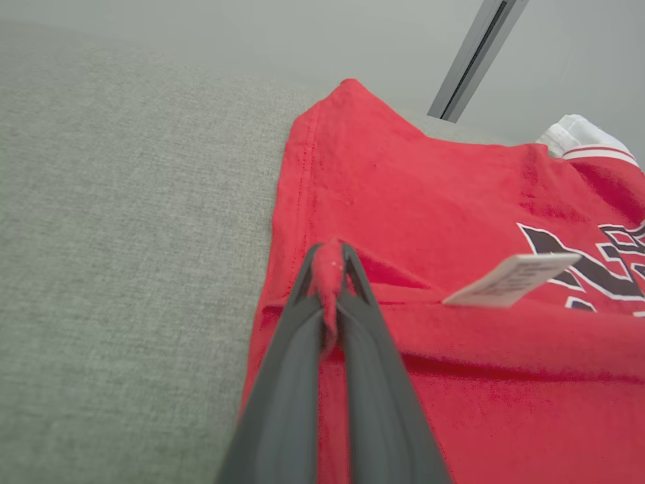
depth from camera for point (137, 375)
10.4 centimeters

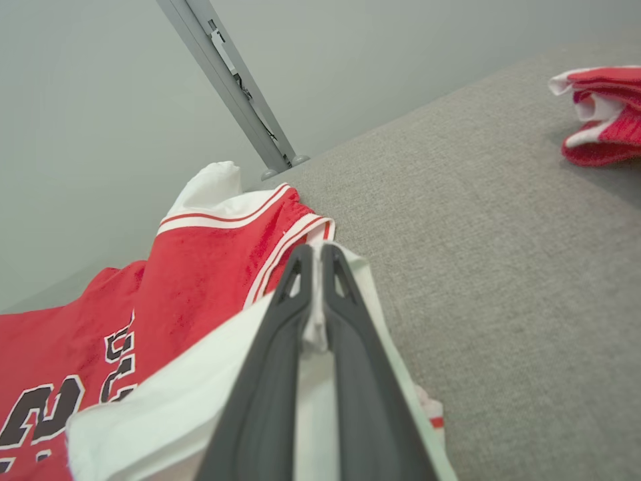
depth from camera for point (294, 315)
7.7 centimeters

